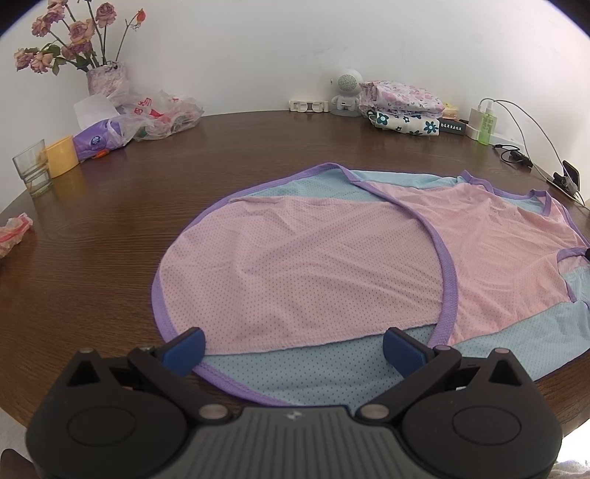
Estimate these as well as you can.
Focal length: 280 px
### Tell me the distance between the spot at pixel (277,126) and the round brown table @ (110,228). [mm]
About 407 mm.

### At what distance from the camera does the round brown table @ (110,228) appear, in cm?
About 25.3 cm.

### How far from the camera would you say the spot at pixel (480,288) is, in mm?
About 180 mm.

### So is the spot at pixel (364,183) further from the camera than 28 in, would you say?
No.

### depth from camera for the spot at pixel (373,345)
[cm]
About 15.3 cm.

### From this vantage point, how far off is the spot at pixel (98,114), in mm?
About 450 mm.

